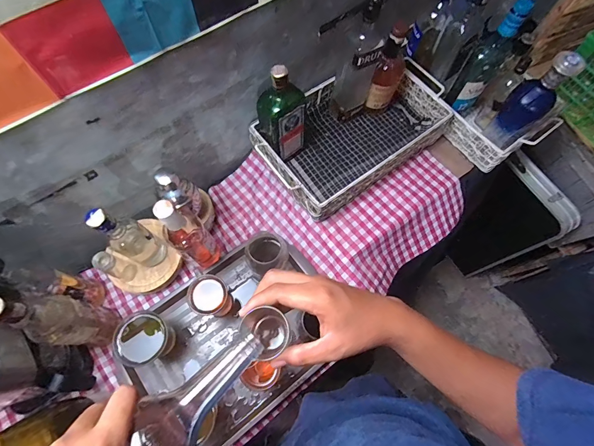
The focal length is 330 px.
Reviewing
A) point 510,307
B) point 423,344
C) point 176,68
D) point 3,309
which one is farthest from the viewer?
point 510,307

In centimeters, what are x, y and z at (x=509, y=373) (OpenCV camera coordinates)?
(22.9, 16.3, 35.4)

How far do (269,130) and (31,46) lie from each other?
38.8cm

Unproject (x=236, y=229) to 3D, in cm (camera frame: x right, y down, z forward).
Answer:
(-14.2, 1.5, 76.4)

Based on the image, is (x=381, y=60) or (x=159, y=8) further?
(x=381, y=60)

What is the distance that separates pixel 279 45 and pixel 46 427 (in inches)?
27.92

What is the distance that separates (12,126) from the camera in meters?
0.42

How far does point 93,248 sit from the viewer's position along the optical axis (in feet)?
2.19

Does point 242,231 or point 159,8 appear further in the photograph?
point 242,231

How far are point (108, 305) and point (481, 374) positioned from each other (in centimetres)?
68.1

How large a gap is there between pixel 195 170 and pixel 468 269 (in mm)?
1214

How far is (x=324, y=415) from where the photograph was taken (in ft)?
1.43

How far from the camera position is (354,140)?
814 mm

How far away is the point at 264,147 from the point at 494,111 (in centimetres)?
55.9

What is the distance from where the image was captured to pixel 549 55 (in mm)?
969

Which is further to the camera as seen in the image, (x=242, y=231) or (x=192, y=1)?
(x=242, y=231)

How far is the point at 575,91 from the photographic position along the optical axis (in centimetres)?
86.5

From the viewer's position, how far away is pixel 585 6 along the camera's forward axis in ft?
2.64

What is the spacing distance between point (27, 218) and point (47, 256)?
4.01 inches

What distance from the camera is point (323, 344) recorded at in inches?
11.95

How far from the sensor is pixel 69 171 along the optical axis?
20.71 inches

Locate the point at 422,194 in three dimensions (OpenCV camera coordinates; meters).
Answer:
(0.285, -0.065, 0.749)

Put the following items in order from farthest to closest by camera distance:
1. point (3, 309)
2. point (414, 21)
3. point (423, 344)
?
point (414, 21) → point (3, 309) → point (423, 344)
